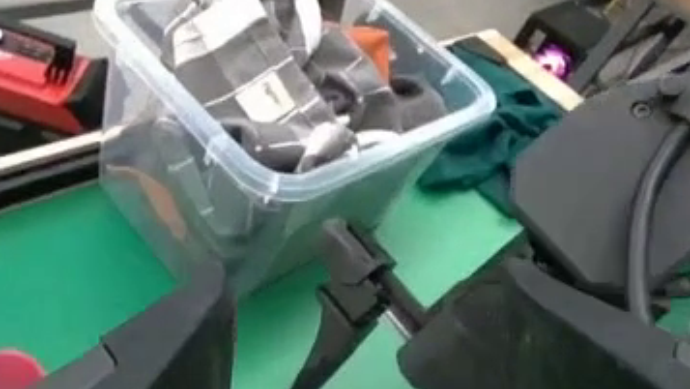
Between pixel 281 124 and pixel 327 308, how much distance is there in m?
0.127

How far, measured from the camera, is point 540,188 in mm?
207

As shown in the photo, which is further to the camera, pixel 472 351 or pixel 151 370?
pixel 472 351

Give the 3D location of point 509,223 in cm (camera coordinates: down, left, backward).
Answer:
(2.9, -16.7, -65.5)

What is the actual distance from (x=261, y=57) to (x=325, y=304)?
0.169 m

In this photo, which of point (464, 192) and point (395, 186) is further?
point (464, 192)

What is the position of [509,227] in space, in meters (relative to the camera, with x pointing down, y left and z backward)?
(0.033, -0.166, -0.649)

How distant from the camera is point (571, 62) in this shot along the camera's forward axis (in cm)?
235.5

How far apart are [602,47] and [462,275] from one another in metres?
1.873

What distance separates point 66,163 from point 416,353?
0.328 m

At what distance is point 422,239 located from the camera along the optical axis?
58.2 cm

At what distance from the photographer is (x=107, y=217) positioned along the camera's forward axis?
455 millimetres

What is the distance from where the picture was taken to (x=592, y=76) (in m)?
2.224

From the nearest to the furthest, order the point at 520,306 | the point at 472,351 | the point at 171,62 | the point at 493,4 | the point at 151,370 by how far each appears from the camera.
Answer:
the point at 151,370, the point at 520,306, the point at 472,351, the point at 171,62, the point at 493,4

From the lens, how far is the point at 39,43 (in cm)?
125.5

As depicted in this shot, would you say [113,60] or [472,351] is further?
[113,60]

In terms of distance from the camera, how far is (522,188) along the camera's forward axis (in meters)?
0.209

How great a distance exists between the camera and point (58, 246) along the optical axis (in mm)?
421

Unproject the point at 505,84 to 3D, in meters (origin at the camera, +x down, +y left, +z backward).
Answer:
(-0.136, -0.195, -0.780)

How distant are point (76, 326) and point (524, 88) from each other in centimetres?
58.3

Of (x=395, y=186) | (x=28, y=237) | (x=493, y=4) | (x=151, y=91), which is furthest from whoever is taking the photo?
(x=493, y=4)

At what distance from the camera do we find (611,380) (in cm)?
7.3
